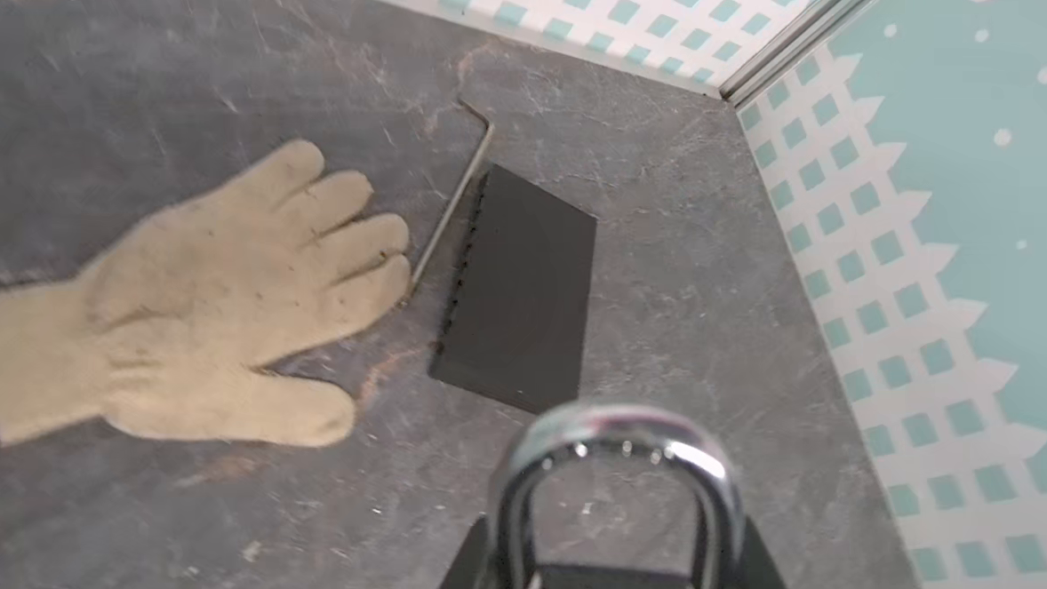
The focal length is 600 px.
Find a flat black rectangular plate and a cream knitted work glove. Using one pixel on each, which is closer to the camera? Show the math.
Flat black rectangular plate: pixel (523, 285), depth: about 42.8 cm
Cream knitted work glove: pixel (181, 303), depth: about 31.4 cm
Depths: 31.4 < 42.8
Answer: cream knitted work glove
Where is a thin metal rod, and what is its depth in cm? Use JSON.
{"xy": [452, 205], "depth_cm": 44.8}
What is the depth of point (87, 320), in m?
0.28
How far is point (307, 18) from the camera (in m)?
0.45
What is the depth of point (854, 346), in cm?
70.7
